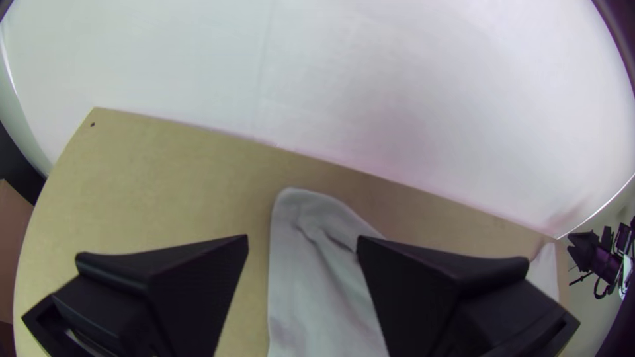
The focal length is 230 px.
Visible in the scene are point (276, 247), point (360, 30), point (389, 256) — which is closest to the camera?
point (389, 256)

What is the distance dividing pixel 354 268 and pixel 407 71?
6.30 inches

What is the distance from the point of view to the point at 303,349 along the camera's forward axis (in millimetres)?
131

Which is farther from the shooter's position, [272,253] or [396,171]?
[396,171]

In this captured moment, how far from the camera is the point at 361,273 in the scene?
17.3 centimetres

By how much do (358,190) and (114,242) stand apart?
0.22 meters

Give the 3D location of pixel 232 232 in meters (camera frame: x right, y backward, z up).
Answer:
(-0.053, -0.164, -0.039)

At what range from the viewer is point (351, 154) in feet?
0.74

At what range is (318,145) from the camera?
0.22 meters

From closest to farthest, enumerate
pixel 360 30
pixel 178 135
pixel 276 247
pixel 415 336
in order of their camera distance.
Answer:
pixel 415 336 → pixel 360 30 → pixel 276 247 → pixel 178 135

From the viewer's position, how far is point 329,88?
0.17 metres

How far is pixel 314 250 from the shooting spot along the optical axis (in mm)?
174

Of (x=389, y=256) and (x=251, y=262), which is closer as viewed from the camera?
(x=389, y=256)

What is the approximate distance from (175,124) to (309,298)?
0.20m

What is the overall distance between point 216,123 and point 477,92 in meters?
0.24

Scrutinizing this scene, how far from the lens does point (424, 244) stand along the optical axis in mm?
202

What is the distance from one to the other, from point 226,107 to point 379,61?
0.13m

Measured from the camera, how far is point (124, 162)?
6.45 inches

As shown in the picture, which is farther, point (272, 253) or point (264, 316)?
point (272, 253)

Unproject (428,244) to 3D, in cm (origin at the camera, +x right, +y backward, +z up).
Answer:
(12.8, -20.4, -6.6)

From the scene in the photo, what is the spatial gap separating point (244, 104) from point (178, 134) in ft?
0.24

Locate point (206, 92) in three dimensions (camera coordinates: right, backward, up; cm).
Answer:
(-8.4, -17.6, 7.7)

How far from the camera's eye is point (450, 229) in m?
0.22
